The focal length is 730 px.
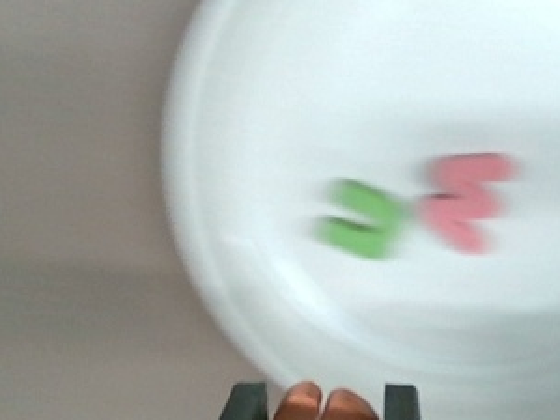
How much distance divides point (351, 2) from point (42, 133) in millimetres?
117

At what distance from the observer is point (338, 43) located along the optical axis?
0.763 feet

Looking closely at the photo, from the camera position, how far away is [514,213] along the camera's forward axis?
242 mm

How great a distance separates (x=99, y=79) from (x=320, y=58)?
2.99 inches

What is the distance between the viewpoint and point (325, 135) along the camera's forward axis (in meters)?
0.242

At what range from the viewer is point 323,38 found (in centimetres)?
23.2

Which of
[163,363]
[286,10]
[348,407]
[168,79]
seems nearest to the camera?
[348,407]

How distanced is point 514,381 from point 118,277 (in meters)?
0.148

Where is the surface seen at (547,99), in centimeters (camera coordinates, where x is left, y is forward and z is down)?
(-8.9, 22.9, -3.6)

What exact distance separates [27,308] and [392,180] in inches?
5.65

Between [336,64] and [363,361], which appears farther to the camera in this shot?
[363,361]

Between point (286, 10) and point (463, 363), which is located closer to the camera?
point (286, 10)

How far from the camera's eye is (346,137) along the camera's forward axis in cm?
24.2

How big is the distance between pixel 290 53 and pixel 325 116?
0.079ft

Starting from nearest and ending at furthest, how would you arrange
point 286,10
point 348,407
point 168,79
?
point 348,407 → point 286,10 → point 168,79

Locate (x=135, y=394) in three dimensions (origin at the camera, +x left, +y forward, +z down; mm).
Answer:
(54, 287, 70)

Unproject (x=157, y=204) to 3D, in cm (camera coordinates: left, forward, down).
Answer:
(4.2, 26.3, -0.2)

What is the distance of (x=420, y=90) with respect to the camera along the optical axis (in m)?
0.234

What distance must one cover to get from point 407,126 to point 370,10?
0.040 m

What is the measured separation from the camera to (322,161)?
0.245 meters

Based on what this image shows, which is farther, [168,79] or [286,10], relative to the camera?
[168,79]

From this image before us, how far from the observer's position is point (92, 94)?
0.834 ft

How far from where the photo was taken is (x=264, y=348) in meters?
0.248
